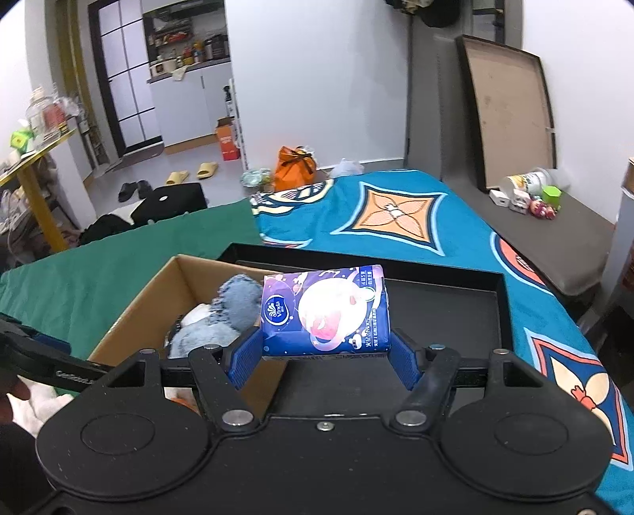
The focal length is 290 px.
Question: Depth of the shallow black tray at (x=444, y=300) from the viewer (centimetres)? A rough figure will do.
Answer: 36 cm.

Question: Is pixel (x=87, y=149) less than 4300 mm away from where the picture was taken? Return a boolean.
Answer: True

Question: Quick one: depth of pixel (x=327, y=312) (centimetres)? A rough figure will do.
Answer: 13 cm.

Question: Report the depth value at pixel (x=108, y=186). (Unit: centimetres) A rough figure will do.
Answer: 199 cm.

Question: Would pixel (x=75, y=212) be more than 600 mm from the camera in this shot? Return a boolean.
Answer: True

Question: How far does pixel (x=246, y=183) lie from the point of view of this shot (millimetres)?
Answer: 1357 mm.

